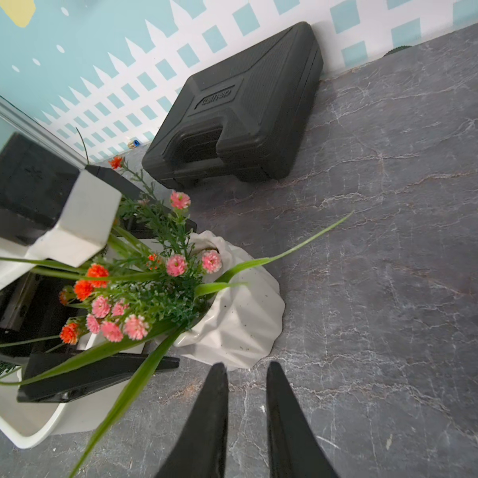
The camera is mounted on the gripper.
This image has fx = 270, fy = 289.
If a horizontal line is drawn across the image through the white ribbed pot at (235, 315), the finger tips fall below it.
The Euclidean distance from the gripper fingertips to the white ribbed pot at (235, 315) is 3.2 inches.
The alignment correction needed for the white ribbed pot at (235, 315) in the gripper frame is 0.4 inches to the left and 1.4 inches down.
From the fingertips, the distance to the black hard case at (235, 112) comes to 11.2 inches.
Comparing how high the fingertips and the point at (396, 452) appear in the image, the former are higher.
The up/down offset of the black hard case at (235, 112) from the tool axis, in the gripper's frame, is 2.6 inches up.
